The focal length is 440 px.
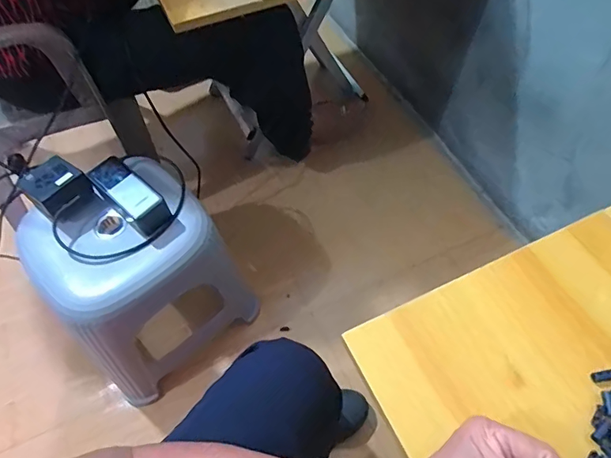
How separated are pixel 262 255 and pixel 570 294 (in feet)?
2.136

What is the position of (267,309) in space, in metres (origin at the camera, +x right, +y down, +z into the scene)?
(-0.077, 0.163, 0.895)

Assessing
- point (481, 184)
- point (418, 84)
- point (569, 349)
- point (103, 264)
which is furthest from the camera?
point (418, 84)

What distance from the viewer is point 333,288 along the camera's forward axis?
908 mm

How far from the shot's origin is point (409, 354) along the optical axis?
1.200 feet

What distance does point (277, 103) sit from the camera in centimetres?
89.4

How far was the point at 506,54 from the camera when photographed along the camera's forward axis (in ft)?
2.710

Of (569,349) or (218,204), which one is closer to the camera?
(569,349)

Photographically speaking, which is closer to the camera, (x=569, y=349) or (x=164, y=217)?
(x=569, y=349)

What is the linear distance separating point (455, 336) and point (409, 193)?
84.0 cm

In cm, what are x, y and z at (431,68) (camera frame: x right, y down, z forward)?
(33.6, -43.1, 119.3)

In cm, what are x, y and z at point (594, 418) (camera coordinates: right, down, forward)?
(21.3, 13.9, 32.9)

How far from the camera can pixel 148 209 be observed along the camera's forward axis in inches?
24.09

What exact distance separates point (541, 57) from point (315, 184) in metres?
0.529

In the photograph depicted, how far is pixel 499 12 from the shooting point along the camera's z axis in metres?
0.804

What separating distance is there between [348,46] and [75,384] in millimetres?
1182

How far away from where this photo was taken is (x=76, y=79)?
713 mm

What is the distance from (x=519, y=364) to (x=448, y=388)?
60 mm

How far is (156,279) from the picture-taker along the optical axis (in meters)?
0.623

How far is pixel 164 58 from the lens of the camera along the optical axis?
28.48 inches

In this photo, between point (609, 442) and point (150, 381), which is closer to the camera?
point (609, 442)

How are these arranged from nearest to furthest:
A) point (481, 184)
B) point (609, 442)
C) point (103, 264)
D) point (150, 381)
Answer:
point (609, 442) → point (103, 264) → point (150, 381) → point (481, 184)

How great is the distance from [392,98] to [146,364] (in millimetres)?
1004
